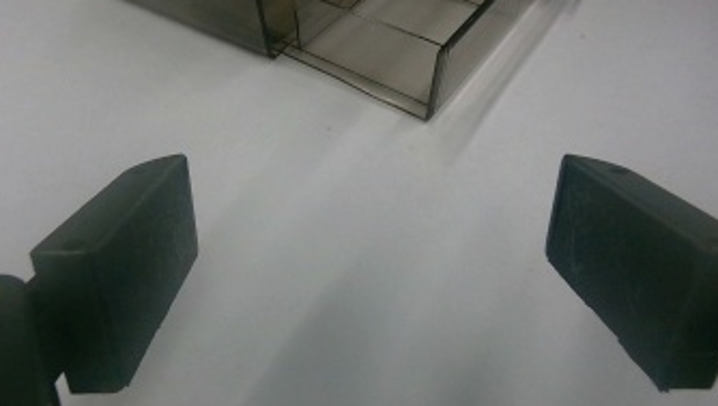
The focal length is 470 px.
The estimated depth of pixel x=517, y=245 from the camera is 14.0 centimeters.
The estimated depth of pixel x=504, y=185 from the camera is 15.4 centimeters.
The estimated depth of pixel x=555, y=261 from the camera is 9.2 centimeters.
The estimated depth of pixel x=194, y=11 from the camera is 20.3 centimeters.
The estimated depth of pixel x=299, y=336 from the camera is 12.5 centimeters.
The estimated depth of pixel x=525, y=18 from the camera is 21.2 centimeters.
